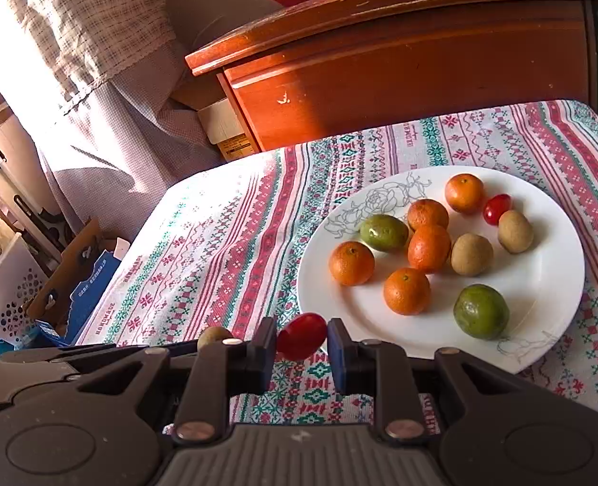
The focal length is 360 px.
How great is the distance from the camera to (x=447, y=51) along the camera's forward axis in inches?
12.09

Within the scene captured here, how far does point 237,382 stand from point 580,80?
441 millimetres

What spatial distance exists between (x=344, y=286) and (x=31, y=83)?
636 millimetres

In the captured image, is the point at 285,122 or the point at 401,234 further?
the point at 285,122

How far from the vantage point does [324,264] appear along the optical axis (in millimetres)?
263

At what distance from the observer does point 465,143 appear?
12.62 inches

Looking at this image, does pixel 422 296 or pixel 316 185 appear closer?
pixel 422 296

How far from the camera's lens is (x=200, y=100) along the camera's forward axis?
24.56 inches

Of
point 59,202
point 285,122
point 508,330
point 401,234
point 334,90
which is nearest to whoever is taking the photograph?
point 508,330

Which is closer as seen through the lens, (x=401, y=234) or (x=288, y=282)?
(x=401, y=234)

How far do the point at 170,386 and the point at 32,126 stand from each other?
713mm

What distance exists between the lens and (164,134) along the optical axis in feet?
1.88

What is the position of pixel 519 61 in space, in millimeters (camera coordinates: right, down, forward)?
(235, -193, 288)

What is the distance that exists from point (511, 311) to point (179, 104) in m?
0.61

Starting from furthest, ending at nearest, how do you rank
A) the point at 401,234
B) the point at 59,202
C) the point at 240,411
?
the point at 59,202 > the point at 401,234 > the point at 240,411

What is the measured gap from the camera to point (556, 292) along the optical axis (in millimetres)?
171

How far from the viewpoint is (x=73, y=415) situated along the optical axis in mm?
53

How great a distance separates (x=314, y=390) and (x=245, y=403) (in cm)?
4.7

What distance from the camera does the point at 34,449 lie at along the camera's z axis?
4.1cm

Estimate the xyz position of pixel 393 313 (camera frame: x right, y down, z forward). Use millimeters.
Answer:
(60, 45, 217)

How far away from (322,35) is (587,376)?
0.38 m

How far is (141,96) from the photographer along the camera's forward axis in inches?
20.55

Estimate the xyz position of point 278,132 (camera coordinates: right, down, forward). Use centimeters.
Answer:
(-2.7, -13.9, 43.3)
